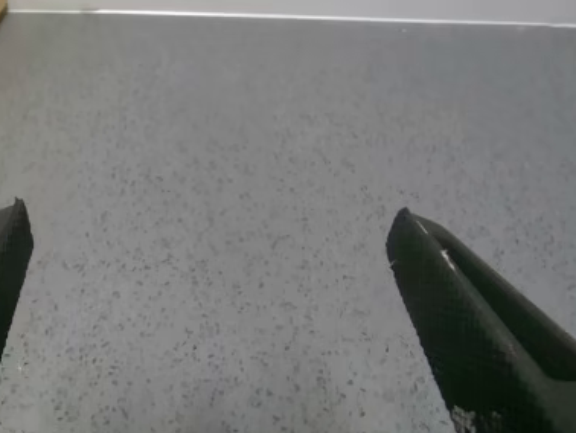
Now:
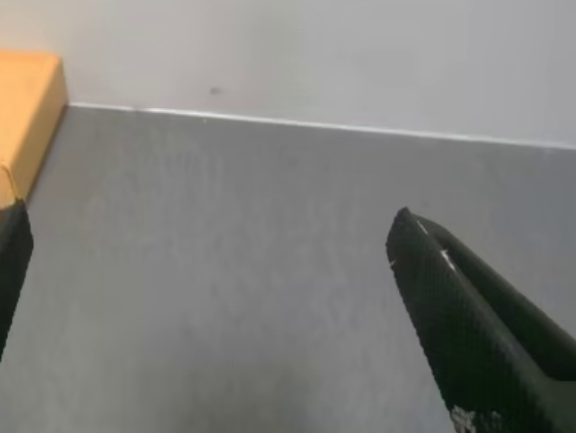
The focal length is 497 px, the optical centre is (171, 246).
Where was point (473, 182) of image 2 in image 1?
[454, 53]
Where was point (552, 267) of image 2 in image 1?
[557, 111]
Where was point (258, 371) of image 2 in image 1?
[243, 210]
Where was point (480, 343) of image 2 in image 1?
on the gripper
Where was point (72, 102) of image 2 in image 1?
[12, 9]
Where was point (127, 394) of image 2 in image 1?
[80, 240]
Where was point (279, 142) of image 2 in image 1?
[243, 31]
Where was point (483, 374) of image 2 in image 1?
on the gripper
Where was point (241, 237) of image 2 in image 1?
[210, 101]
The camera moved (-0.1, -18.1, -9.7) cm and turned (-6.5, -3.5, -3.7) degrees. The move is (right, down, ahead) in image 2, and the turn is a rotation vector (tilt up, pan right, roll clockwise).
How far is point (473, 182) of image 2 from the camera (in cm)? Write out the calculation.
In image 1: (454, 53)
Lens distortion: small
Without the rotation = (454, 53) rotated by (6.5, 3.5, 3.7) degrees = (527, -3)
Disparity in y = -3 - 182 = -185 px
Pixels from centre = -3 - 246 = -249 px
Depth = (focal length * move down - pixels from centre * move ahead) / disparity = (497 * (-18.1) - (-249) * (-9.7)) / (-185) = (-8995.7 - 2415.3) / (-185) = -11411 / (-185) = 61.7 cm
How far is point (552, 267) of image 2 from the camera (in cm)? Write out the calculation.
In image 1: (557, 111)
Lens distortion: small
Without the rotation = (557, 111) rotated by (6.5, 3.5, 3.7) degrees = (635, 68)
Disparity in y = 68 - 267 = -199 px
Pixels from centre = 68 - 246 = -178 px
Depth = (focal length * move down - pixels from centre * move ahead) / disparity = (497 * (-18.1) - (-178) * (-9.7)) / (-199) = (-8995.7 - 1726.6) / (-199) = -10722.3 / (-199) = 53.9 cm
